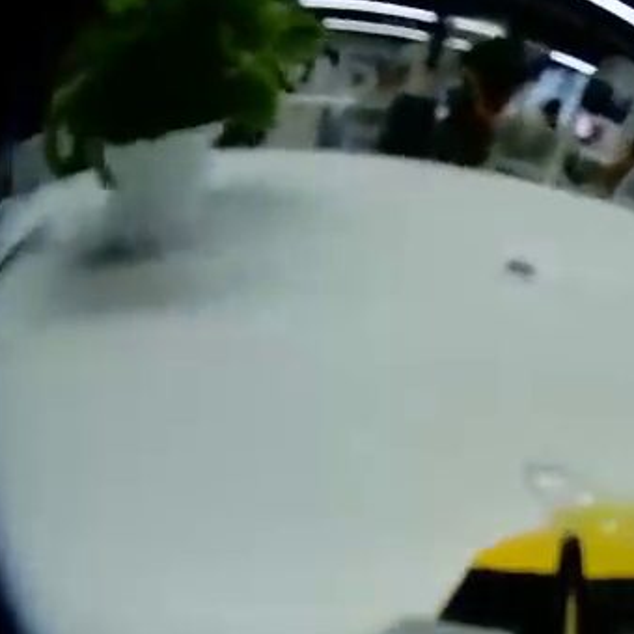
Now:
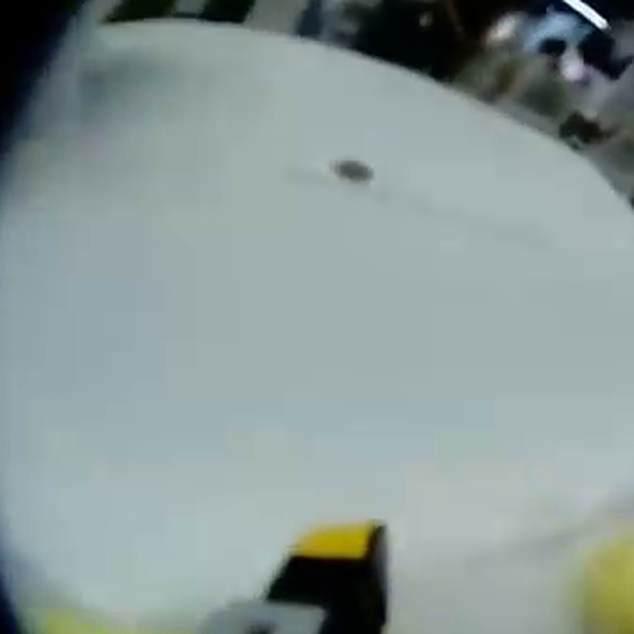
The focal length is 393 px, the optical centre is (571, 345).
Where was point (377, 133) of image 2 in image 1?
[507, 235]
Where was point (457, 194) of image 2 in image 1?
[589, 272]
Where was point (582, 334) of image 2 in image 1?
out of view
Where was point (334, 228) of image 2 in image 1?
[542, 312]
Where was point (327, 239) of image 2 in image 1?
[544, 320]
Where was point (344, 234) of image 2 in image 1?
[550, 315]
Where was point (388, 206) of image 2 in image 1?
[559, 291]
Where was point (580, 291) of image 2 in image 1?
out of view
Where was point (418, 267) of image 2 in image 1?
[604, 328]
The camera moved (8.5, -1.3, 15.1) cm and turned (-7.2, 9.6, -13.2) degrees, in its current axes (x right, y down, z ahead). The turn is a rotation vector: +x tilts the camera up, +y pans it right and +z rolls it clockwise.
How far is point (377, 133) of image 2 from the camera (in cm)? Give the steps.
Same point in image 1: (507, 235)
Lens distortion: too large to triangulate
Estimated depth ≈ 35.8 cm
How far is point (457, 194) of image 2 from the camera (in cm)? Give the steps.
Same point in image 1: (589, 272)
Lens distortion: too large to triangulate
Estimated depth ≈ 37.6 cm
